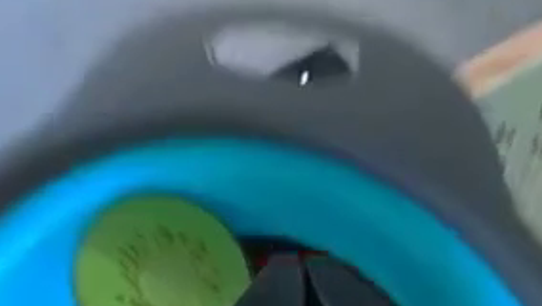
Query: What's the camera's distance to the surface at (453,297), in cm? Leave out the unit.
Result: 15.8
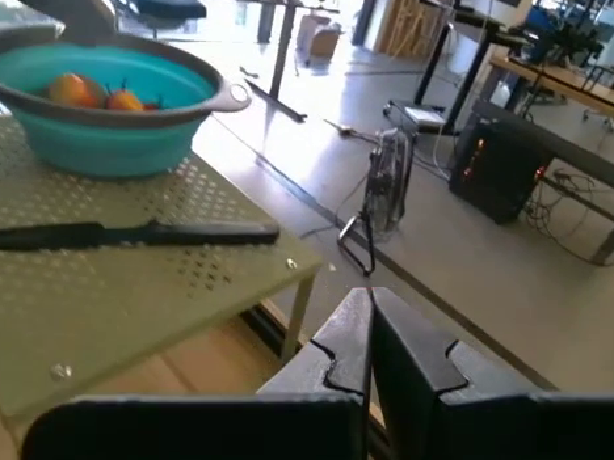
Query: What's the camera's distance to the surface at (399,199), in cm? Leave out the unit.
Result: 202.7
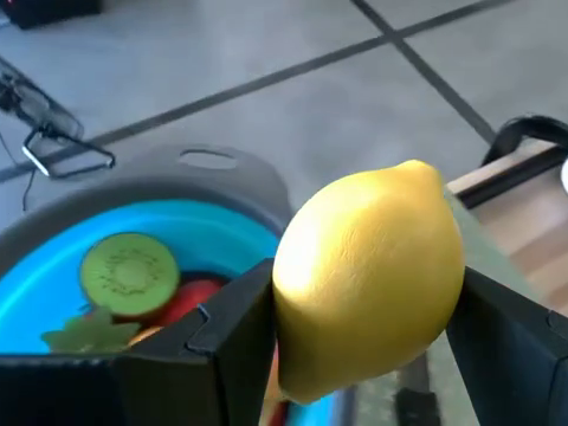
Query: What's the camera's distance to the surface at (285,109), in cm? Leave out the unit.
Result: 182.8
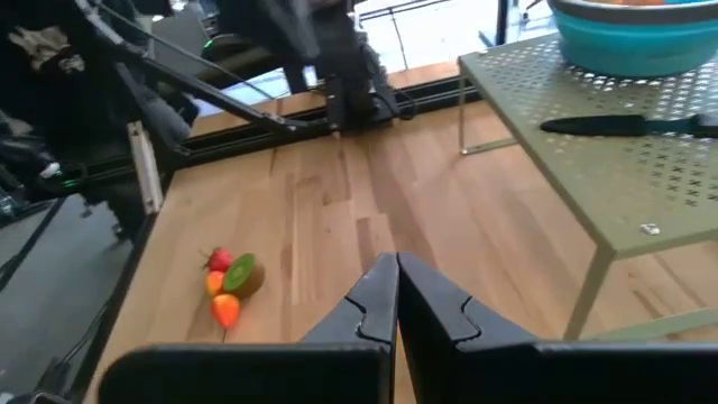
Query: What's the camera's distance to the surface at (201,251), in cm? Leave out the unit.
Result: 50.5
